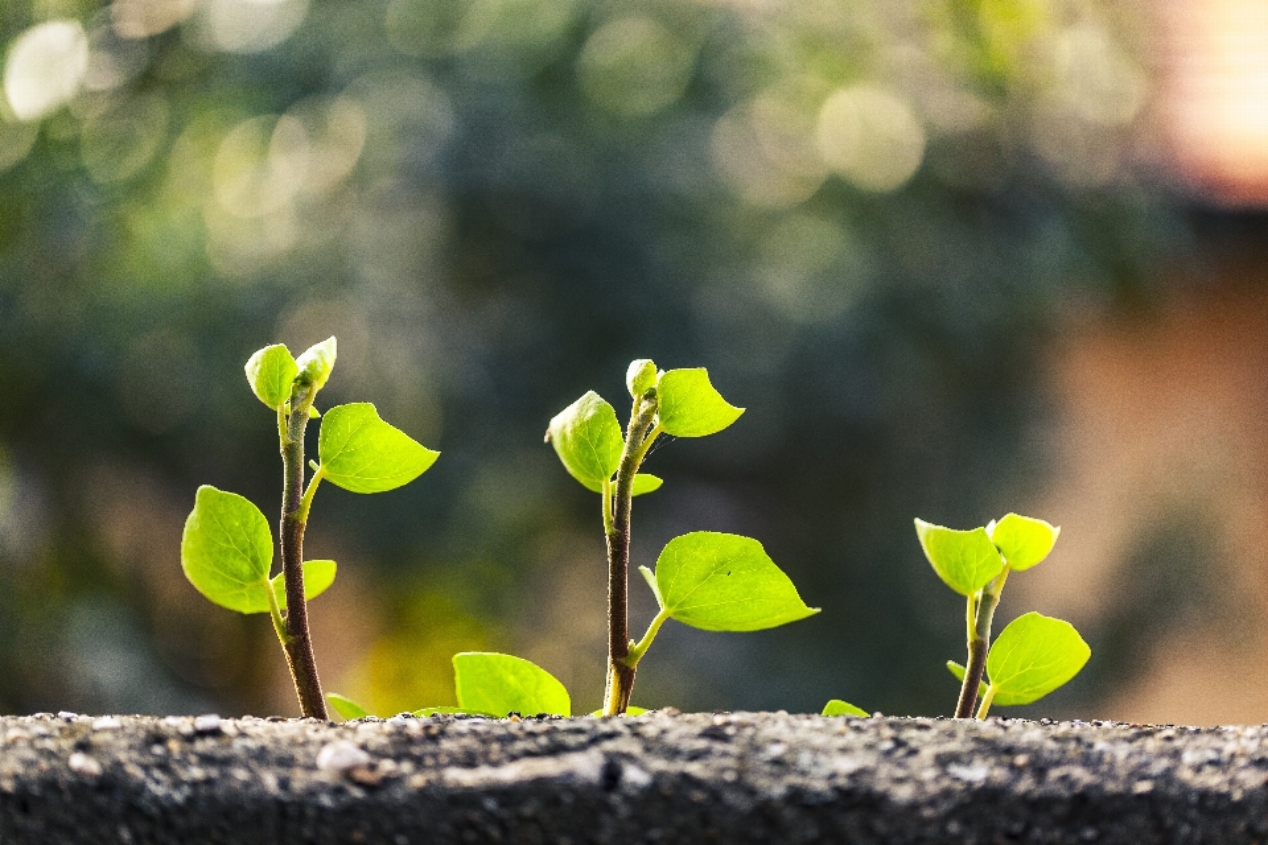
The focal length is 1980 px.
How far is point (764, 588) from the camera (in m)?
0.427
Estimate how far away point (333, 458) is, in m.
0.431
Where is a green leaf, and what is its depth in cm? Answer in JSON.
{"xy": [725, 584], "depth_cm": 43.1}
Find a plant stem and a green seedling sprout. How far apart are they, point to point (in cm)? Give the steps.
Plant stem: at (296, 557), depth ~ 42.9 cm
Green seedling sprout: at (245, 528), depth ~ 43.6 cm
Offset in the image plane ~ 1.4 cm
Depth offset = 43.6 - 42.9 = 0.7 cm
Distance = sqrt(offset in the image plane**2 + depth offset**2) = sqrt(1.4**2 + 0.7**2) = 1.6 cm
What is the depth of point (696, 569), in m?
0.432
